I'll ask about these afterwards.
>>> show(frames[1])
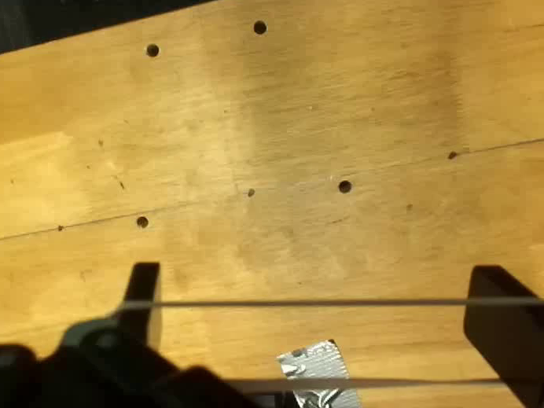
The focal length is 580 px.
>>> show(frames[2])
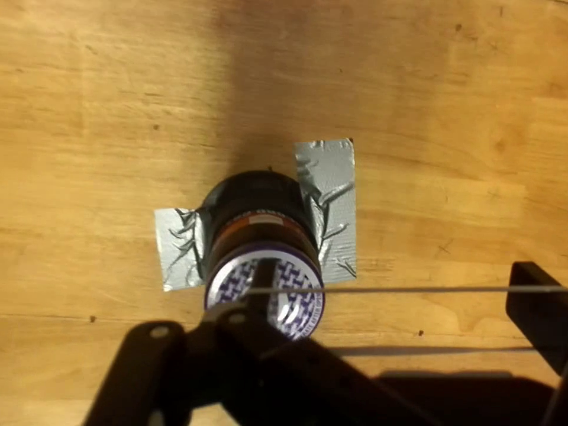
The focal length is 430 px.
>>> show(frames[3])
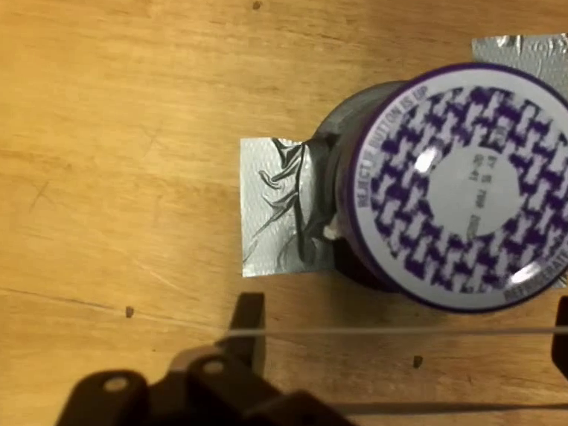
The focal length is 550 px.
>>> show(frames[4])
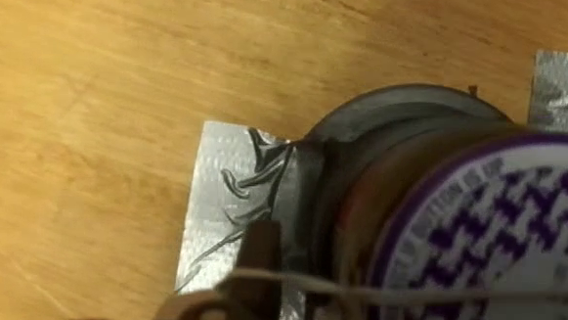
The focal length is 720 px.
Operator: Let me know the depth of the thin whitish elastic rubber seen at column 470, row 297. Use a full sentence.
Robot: Along the camera's viewing axis, the thin whitish elastic rubber seen at column 470, row 297 is 13.0 centimetres out.
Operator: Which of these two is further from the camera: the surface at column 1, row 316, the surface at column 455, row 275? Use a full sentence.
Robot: Of the pair the surface at column 1, row 316 and the surface at column 455, row 275, the one farther out is the surface at column 1, row 316.
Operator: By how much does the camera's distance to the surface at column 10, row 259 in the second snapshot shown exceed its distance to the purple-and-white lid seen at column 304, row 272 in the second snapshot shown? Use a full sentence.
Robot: The surface at column 10, row 259 in the second snapshot shown is more remote from the camera than the purple-and-white lid seen at column 304, row 272 in the second snapshot shown by 12.0 centimetres.
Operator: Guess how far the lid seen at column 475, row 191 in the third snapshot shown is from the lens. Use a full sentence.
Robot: The distance from the camera to the lid seen at column 475, row 191 in the third snapshot shown is 14.1 centimetres.
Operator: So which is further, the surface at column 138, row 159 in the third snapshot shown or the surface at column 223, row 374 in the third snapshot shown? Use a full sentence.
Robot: Seen from the camera, of the surface at column 138, row 159 in the third snapshot shown and the surface at column 223, row 374 in the third snapshot shown the further one is the surface at column 138, row 159 in the third snapshot shown.
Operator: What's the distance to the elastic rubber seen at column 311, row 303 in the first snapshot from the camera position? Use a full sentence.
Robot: The elastic rubber seen at column 311, row 303 in the first snapshot lies at roughly 45.8 centimetres from the camera.
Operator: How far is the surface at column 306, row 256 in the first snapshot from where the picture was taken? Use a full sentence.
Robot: The estimated depth of the surface at column 306, row 256 in the first snapshot from the camera is 44.9 centimetres.
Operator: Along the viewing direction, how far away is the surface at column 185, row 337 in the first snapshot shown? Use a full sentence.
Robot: The camera's distance to the surface at column 185, row 337 in the first snapshot shown comes out to 46.8 centimetres.
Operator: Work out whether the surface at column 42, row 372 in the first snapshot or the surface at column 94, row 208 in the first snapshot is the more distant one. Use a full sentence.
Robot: Of the surface at column 42, row 372 in the first snapshot and the surface at column 94, row 208 in the first snapshot, the camera is farther from the surface at column 94, row 208 in the first snapshot.
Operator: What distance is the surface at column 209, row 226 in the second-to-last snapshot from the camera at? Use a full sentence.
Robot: The image puts the surface at column 209, row 226 in the second-to-last snapshot at a depth of 28.1 centimetres.
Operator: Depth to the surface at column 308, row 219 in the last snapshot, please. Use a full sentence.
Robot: In camera coordinates, the surface at column 308, row 219 in the last snapshot has a depth of 25.3 centimetres.
